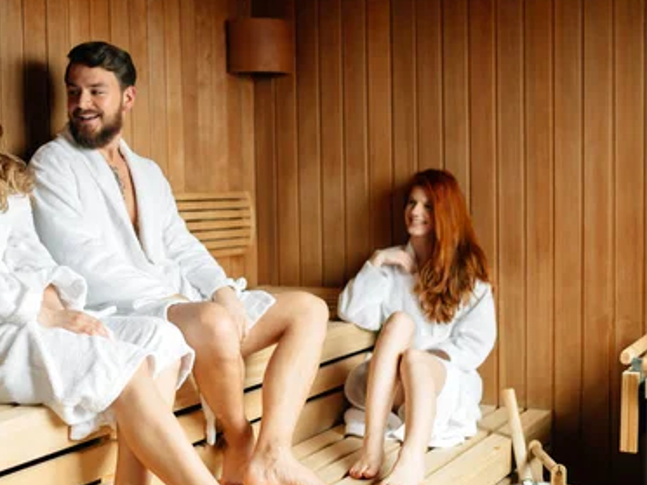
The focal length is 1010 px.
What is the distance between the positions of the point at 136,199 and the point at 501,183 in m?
1.33

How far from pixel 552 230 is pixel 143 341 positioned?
1.76m

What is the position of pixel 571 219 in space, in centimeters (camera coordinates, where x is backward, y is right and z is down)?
(-354, 85, -8)

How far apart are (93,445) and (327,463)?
0.81m

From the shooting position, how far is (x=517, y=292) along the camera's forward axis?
11.9 ft

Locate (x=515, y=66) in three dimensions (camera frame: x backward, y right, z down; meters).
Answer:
(-3.60, 0.67, -0.62)

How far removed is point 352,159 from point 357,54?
40cm

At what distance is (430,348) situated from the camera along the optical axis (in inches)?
134

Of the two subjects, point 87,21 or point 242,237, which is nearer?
point 87,21

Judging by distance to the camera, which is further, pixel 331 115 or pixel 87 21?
pixel 331 115

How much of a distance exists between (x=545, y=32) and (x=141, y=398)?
6.88 ft

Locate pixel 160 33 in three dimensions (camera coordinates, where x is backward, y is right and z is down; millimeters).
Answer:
(-3574, -576, -738)

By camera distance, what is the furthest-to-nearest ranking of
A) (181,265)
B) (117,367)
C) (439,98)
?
(439,98) → (181,265) → (117,367)

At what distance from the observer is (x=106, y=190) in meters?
2.95

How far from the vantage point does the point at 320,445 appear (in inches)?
121

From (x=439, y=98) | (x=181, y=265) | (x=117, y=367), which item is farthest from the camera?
(x=439, y=98)

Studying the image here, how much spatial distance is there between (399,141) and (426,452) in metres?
1.28

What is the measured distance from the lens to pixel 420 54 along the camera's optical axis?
376 cm

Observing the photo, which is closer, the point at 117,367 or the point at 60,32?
the point at 117,367

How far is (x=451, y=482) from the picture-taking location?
2.74 meters

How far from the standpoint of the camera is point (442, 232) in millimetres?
3453

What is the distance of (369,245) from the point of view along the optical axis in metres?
3.88

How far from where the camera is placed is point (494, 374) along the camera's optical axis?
12.1ft
